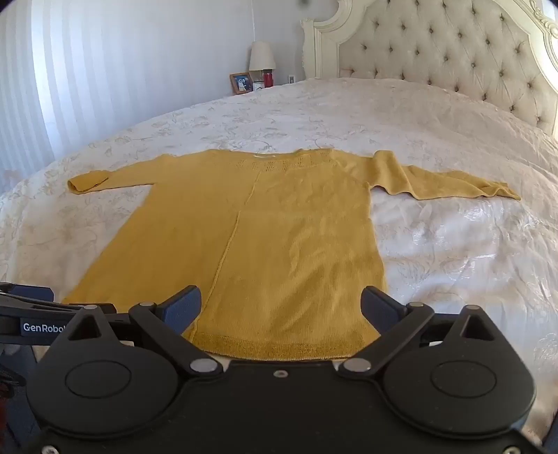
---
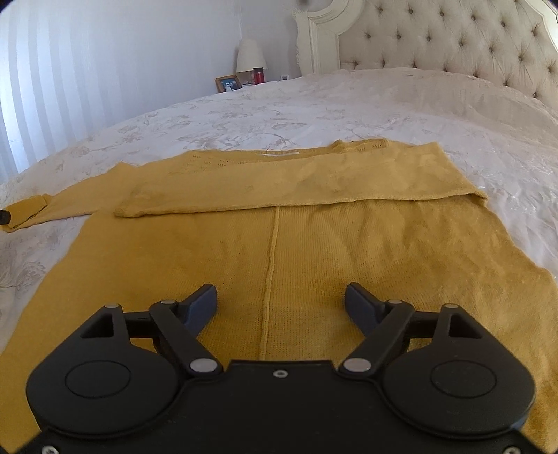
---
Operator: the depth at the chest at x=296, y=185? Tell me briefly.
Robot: Close to 251mm.
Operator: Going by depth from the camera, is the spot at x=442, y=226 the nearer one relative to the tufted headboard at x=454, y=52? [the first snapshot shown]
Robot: yes
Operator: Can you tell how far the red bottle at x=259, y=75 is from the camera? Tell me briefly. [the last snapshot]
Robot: 1281mm.
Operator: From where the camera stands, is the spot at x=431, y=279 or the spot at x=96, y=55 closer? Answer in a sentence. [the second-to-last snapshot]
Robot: The nearer one is the spot at x=431, y=279.
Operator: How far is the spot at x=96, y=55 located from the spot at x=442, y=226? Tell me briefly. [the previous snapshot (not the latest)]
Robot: Around 1750mm, point to point.
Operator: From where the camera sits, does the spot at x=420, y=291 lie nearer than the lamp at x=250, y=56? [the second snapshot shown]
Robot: yes
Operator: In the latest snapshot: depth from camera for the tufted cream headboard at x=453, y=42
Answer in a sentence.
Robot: That's 726mm.
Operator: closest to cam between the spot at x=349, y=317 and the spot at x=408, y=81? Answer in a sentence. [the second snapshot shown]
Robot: It's the spot at x=349, y=317.
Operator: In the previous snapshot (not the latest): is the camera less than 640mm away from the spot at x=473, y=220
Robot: yes
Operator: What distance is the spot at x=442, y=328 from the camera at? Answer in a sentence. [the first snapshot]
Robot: Its depth is about 75mm.
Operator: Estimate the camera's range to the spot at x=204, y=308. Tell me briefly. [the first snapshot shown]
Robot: Somewhere near 246mm.
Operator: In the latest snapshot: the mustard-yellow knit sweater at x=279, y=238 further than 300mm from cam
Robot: no
